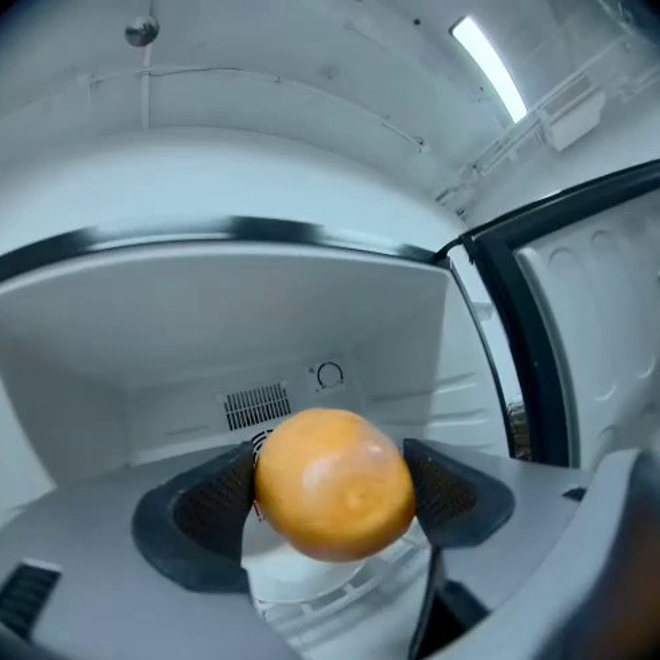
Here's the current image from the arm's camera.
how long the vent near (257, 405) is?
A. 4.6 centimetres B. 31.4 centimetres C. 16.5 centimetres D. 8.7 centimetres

D

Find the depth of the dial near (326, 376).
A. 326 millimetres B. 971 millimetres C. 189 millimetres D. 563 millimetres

A

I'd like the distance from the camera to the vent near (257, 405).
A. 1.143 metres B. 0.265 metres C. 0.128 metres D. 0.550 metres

B

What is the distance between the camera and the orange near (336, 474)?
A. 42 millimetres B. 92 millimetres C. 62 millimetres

C

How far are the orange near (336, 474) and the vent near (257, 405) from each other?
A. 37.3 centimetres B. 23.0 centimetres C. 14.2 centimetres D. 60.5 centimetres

B

